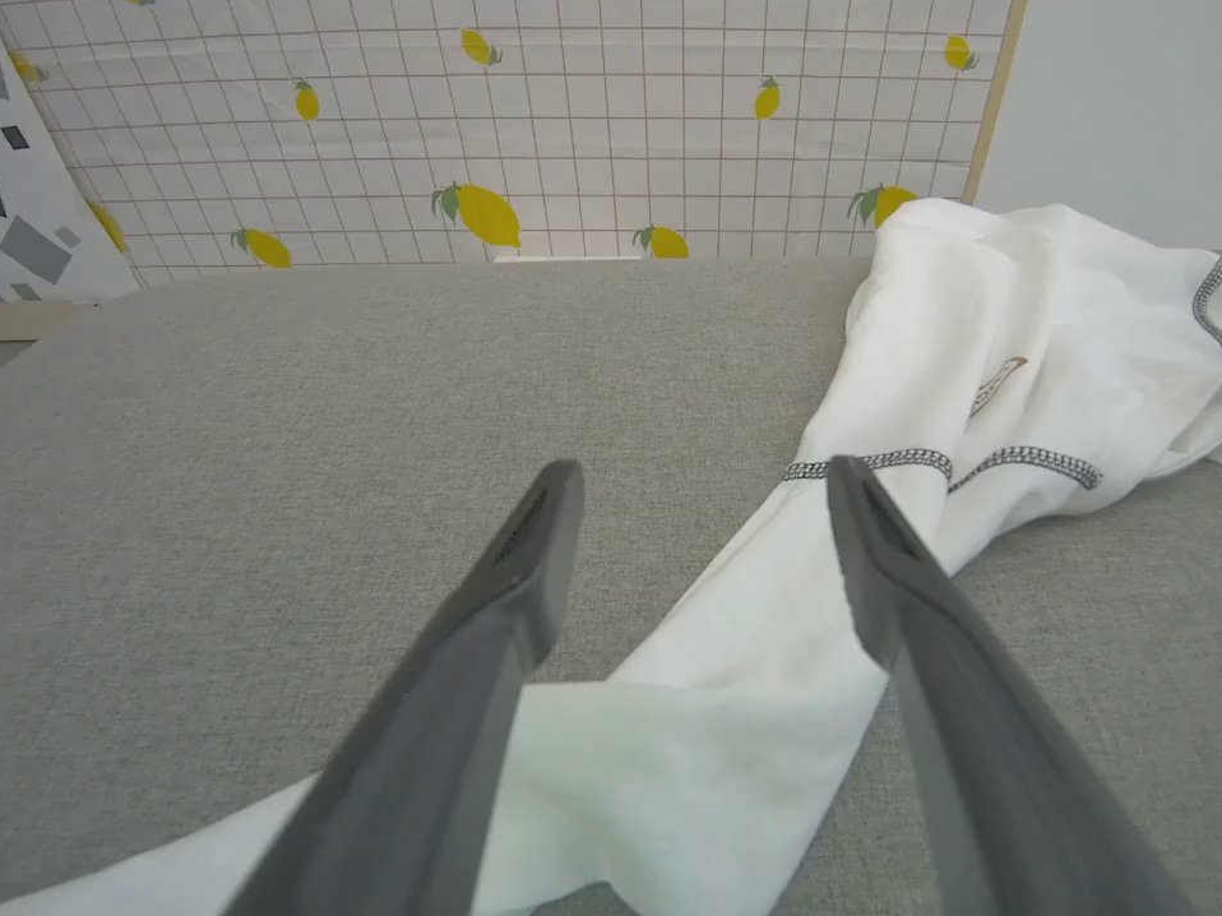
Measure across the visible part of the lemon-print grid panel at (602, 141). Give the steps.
Physical size ≈ 127.3 cm
Endpoints: (55, 141), (987, 141)
Size in pixels = 987 − 55 = 932 px
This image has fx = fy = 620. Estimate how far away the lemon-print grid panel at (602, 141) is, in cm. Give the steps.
Depth = focal length × physical size ÷ size in pixels = 620 × 127.3 ÷ 932 = 84.7 cm
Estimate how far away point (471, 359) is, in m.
0.308
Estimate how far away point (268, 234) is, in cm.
90.7
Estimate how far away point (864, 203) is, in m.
0.887
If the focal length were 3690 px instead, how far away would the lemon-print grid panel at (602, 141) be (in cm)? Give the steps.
Depth = focal length × physical size ÷ size in pixels = 3690 × 127.3 ÷ 932 = 504.0 cm
